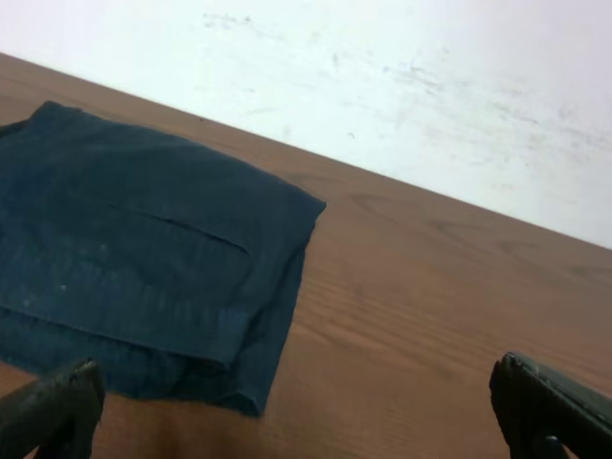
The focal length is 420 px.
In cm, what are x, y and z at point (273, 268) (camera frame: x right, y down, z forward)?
(-2.5, 3.0, 31.6)

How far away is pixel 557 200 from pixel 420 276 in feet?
1.021

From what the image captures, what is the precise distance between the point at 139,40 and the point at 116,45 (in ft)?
0.111

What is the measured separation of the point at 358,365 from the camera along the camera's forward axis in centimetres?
30.5

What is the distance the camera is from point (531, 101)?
0.527 metres

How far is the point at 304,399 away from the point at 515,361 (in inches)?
8.01

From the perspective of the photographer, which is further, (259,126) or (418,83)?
(259,126)

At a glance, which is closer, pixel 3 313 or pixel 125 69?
pixel 3 313

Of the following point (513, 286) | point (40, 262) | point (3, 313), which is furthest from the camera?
point (513, 286)

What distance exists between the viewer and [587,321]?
445mm

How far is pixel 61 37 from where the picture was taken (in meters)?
0.542

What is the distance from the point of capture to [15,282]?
0.237 meters

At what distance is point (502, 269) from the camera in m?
0.482

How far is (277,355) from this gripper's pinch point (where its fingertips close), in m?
0.197

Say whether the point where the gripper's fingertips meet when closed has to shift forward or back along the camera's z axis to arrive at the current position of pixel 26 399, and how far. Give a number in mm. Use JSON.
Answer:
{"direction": "back", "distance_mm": 25}

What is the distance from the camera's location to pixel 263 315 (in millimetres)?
297

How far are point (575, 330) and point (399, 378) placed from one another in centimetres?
23.8

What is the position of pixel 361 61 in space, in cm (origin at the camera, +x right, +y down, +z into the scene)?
(6.9, -21.1, 52.2)

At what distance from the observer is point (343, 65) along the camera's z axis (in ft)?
1.728

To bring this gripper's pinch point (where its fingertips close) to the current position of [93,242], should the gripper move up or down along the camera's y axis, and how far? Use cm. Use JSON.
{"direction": "up", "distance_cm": 2.5}

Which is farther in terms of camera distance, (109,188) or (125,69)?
(125,69)

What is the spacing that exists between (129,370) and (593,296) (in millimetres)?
512

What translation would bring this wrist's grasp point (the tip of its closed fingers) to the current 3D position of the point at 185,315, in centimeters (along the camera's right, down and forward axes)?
(-7.2, 1.9, 16.0)

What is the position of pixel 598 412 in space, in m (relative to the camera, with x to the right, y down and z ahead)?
(0.049, 0.030, 0.069)

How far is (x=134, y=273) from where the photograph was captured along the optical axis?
0.860ft

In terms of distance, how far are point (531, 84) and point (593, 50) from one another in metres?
0.072

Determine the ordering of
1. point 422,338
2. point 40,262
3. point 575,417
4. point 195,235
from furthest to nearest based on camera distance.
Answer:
1. point 422,338
2. point 195,235
3. point 40,262
4. point 575,417
